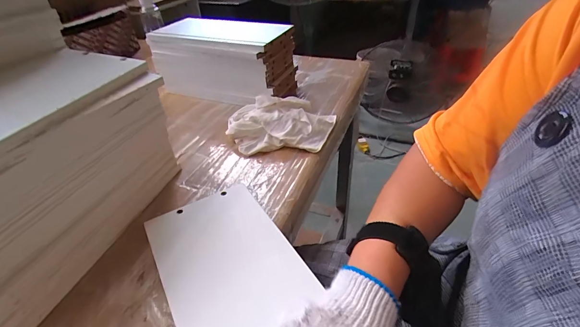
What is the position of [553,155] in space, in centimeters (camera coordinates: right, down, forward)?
(15.8, -0.5, 18.3)

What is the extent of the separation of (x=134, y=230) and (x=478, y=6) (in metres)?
2.81

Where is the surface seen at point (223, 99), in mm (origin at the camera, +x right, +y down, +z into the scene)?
(-156, -150, 722)

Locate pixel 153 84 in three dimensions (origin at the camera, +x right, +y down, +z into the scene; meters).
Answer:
(-0.181, -0.105, 0.406)

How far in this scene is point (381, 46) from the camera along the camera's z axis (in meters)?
2.10

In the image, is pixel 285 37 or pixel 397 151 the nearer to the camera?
pixel 285 37

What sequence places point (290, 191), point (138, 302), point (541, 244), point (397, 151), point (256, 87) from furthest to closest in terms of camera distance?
1. point (397, 151)
2. point (256, 87)
3. point (290, 191)
4. point (138, 302)
5. point (541, 244)

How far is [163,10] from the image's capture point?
1554mm

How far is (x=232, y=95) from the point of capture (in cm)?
70.3

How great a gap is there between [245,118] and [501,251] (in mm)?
463

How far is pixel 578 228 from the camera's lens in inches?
6.35

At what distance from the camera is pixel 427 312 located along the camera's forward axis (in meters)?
0.33

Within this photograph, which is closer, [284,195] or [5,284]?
[5,284]

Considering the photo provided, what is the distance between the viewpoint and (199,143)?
0.59m

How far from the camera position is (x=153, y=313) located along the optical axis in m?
0.32

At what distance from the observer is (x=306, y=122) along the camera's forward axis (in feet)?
1.86

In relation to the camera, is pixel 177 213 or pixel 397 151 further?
pixel 397 151

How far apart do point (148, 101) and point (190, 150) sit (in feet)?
0.56

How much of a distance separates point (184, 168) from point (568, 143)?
0.48 meters

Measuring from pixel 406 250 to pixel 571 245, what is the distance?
12.0 cm

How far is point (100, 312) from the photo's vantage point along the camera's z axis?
0.32 metres

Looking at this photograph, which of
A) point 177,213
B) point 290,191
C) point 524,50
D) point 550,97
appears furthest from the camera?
point 290,191

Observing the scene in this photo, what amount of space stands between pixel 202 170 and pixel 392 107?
77.01 inches
